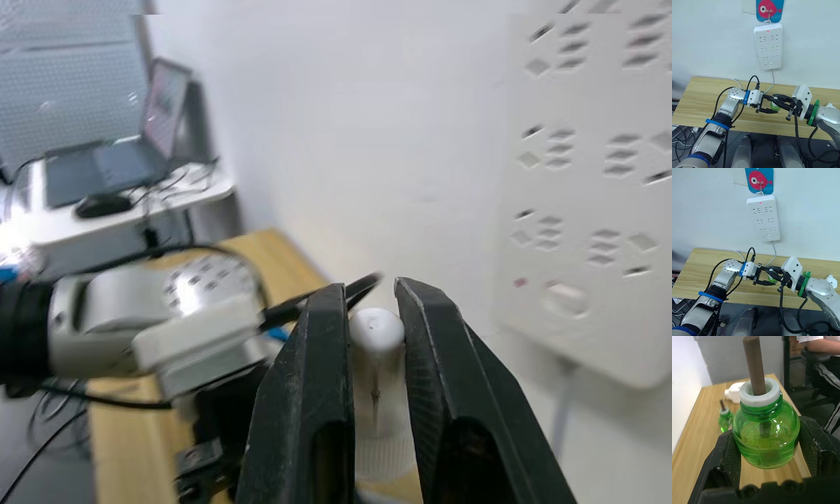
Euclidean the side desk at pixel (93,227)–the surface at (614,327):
35 inches
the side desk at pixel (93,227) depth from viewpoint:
33 inches
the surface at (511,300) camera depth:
9 inches
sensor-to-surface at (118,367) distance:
9 inches
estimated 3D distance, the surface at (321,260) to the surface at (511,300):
16 inches
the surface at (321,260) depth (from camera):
24 inches
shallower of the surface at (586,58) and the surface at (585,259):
the surface at (586,58)
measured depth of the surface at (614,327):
7 inches
